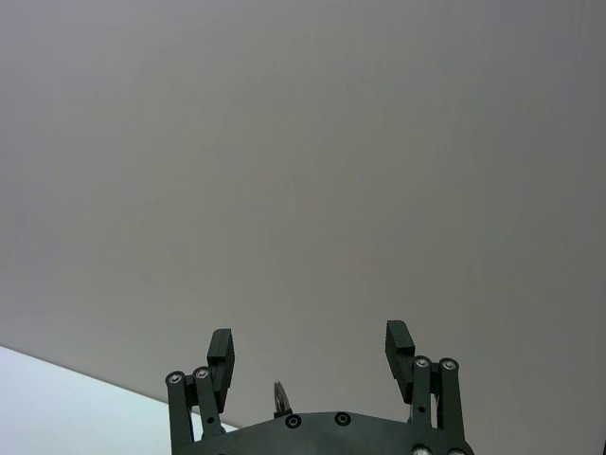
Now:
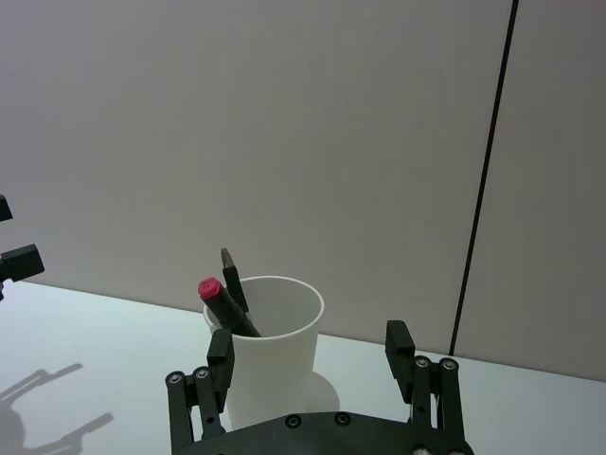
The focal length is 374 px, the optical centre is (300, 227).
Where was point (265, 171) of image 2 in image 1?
[332, 268]
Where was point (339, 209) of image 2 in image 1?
[425, 322]
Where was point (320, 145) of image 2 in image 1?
[403, 242]
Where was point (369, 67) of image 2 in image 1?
[473, 152]
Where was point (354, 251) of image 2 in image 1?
hidden
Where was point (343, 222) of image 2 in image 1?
[429, 339]
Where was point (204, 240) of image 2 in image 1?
[253, 341]
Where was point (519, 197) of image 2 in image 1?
out of view
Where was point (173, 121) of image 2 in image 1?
[228, 204]
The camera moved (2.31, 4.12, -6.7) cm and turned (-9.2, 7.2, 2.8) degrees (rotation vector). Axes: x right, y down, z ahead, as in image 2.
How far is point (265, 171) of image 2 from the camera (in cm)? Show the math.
Same point in image 1: (332, 268)
Lens distortion: small
Corrected for the turn = (332, 268) rotated by (9.2, -7.2, -2.8) degrees = (285, 207)
Shift in y = 207 - 171 = 36 px
Pixels from centre = 207 - 227 = -20 px
Depth = (focal length · move down - pixels from centre · move ahead) / shift = (374 · 4.12 - (-20) · (-6.7)) / 36 = (1540.88 - 134) / 36 = 1406.88 / 36 = 39.1 cm
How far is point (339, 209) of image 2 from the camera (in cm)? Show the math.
Same point in image 1: (425, 322)
Lens distortion: small
Corrected for the turn = (425, 322) rotated by (9.2, -7.2, -2.8) degrees = (375, 253)
Shift in y = 253 - 209 = 44 px
Pixels from centre = 253 - 227 = 26 px
Depth = (focal length · move down - pixels from centre · move ahead) / shift = (374 · 4.12 - 26 · (-6.7)) / 44 = (1540.88 - (-174.2)) / 44 = 1715.08 / 44 = 39.0 cm
